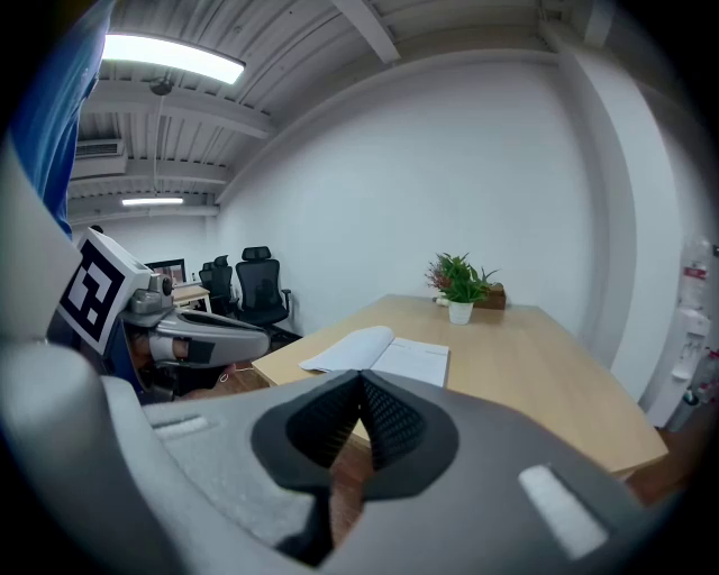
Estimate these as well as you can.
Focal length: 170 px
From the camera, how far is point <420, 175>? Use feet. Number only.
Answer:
3
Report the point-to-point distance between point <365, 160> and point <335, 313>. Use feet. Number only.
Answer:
5
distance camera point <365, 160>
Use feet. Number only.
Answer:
4
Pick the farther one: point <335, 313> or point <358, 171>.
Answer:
point <335, 313>
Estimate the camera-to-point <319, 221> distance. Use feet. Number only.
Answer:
5
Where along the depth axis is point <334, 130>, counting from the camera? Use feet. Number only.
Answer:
4
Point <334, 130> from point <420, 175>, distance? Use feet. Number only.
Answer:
3
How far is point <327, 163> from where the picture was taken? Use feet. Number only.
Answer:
5
